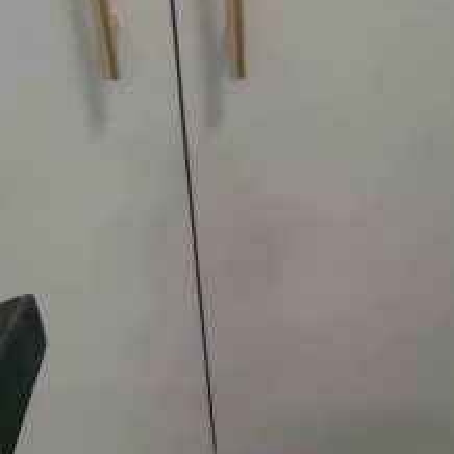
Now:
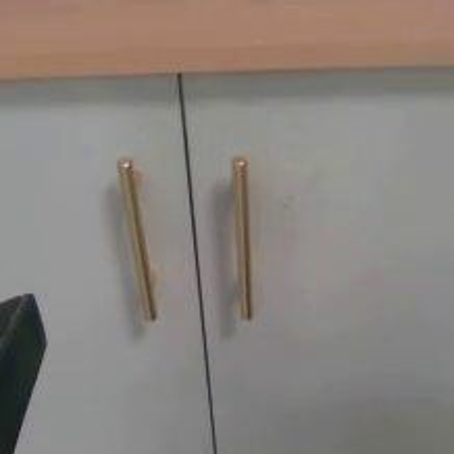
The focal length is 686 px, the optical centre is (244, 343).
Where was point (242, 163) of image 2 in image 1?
out of view
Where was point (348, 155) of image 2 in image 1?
out of view
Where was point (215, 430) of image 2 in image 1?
[201, 275]
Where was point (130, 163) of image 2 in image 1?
out of view
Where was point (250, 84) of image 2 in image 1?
out of view
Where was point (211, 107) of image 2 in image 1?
out of view
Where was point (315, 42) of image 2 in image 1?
out of view
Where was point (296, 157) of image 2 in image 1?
out of view
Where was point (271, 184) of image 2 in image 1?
out of view
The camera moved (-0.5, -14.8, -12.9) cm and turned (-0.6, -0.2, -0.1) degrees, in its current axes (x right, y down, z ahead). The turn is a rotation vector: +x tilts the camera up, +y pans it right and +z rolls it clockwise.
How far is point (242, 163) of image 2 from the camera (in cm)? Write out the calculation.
Same point in image 1: out of view, so can't triangulate
Depth ~ 46.6 cm
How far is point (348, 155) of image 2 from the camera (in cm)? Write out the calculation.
Same point in image 1: out of view, so can't triangulate
Depth ~ 47.9 cm
